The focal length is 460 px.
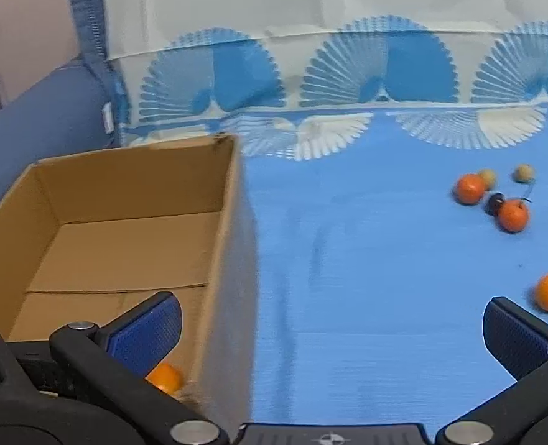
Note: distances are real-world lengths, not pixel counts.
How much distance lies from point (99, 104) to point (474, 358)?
71.8cm

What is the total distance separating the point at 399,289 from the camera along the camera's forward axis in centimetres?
46.8

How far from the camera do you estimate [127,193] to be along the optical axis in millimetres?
577

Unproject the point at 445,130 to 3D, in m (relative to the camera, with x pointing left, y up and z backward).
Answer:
(-0.271, 0.145, -0.694)

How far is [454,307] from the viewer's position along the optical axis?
43.2cm

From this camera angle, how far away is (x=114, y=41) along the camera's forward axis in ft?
2.59

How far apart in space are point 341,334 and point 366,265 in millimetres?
99

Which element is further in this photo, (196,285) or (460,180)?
(460,180)

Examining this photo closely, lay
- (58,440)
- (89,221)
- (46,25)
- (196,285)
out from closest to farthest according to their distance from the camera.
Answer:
(58,440)
(196,285)
(89,221)
(46,25)

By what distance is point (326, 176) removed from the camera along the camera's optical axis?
65.9 centimetres

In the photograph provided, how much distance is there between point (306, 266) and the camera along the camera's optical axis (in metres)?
0.52

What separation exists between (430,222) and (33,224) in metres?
0.50

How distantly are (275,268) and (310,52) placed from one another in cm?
40.5

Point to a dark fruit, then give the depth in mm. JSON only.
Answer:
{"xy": [496, 203], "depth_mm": 520}

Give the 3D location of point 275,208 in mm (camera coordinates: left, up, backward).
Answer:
(-2, 19, -625)

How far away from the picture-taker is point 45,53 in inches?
40.68

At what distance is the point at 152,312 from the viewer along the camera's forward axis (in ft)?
0.39

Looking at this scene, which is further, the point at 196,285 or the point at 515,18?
the point at 515,18
